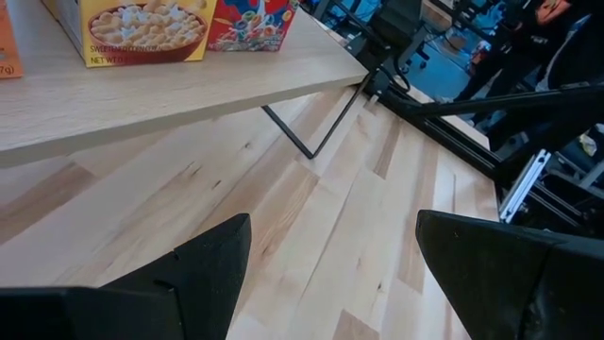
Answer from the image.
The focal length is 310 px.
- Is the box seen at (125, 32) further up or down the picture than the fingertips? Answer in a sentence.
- The box seen at (125, 32) is further up in the picture.
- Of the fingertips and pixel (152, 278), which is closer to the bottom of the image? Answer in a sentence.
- Pixel (152, 278) is closer to the bottom edge than the fingertips.
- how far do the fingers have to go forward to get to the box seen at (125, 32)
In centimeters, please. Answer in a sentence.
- The remaining forward travel before the fingers are even with the box seen at (125, 32) is 8.4cm.
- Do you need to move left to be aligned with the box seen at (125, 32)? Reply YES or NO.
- YES
